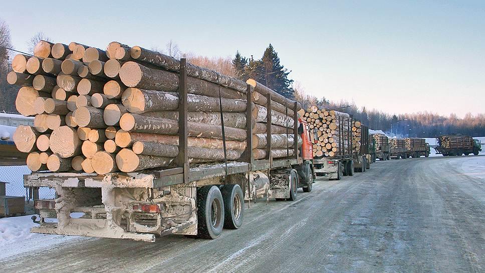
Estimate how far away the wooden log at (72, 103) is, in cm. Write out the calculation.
Opposite edges: (72, 95), (71, 111)
Physical span ≈ 24.0 cm
Span in pixels = √((72 - 71)² + (111 - 95)²) = 16 px
Focal length ≈ 420 px
Distance = focal length × physical span / span in pixels = 420 × 24.0 / 16 = 630.0 cm
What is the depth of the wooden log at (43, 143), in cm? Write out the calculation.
Opposite edges: (42, 134), (42, 151)
Physical span ≈ 25.7 cm
Span in pixels = 151 - 134 = 17 px
Distance = focal length × physical span / span in pixels = 420 × 25.7 / 17 = 634.9 cm
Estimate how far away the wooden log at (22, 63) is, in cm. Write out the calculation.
Opposite edges: (23, 54), (16, 72)
Physical span ≈ 27.9 cm
Span in pixels = √((23 - 16)² + (72 - 54)²) = 19 px
Distance = focal length × physical span / span in pixels = 420 × 27.9 / 19 = 616.7 cm
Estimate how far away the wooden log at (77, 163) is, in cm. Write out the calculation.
Opposite edges: (77, 155), (77, 171)
Physical span ≈ 23.5 cm
Span in pixels = 171 - 155 = 16 px
Distance = focal length × physical span / span in pixels = 420 × 23.5 / 16 = 616.9 cm
